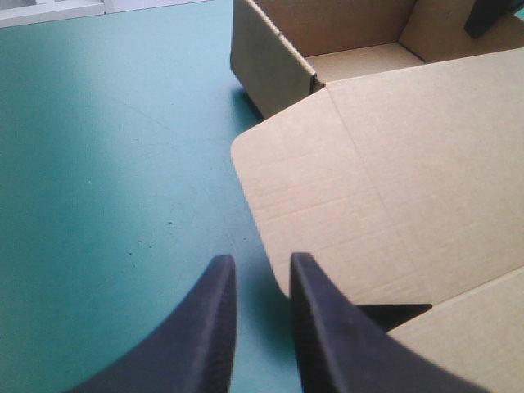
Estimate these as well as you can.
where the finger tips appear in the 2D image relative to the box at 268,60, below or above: below
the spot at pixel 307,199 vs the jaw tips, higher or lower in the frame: higher
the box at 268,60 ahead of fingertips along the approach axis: 30 cm
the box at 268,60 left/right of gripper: right
